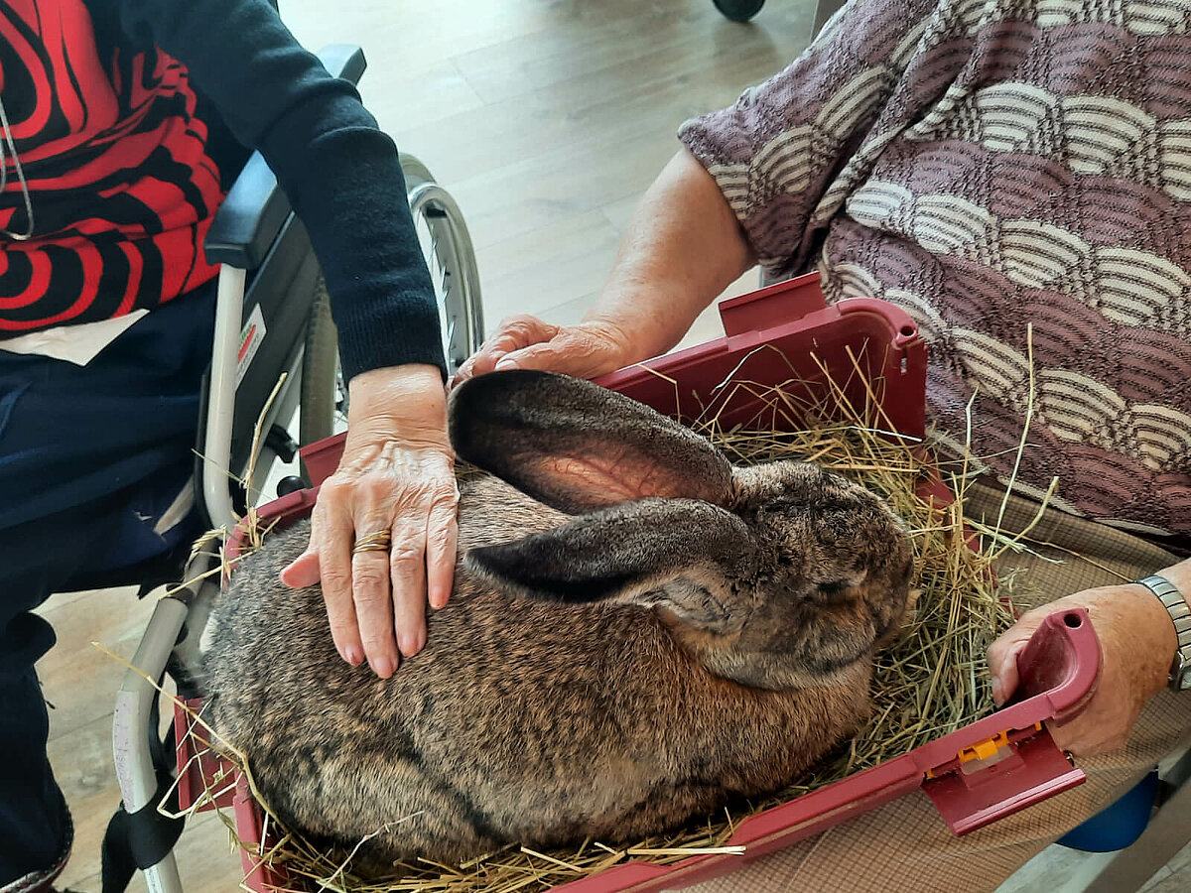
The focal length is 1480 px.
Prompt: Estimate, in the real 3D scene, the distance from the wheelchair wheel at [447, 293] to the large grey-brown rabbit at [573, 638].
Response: Roughly 59.7cm in a straight line.

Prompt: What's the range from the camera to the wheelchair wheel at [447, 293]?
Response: The camera is 137.5cm from the wheelchair wheel at [447, 293].

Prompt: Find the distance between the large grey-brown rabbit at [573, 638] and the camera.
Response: I'd say 84.8cm.

